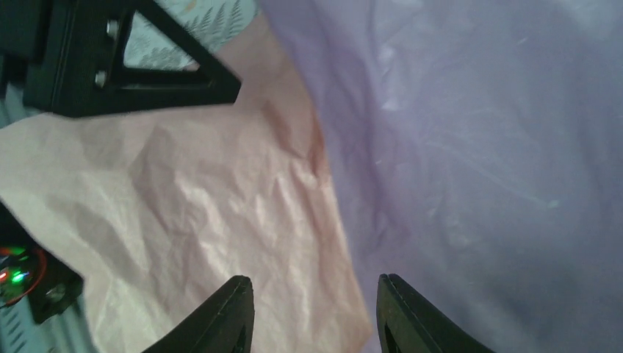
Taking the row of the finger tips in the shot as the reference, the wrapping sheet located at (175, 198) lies above it.
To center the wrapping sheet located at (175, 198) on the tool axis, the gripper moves 9.4 cm left and 2.7 cm down.
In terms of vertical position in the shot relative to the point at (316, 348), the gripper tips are further up.
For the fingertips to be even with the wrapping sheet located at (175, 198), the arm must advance 10.5 cm.
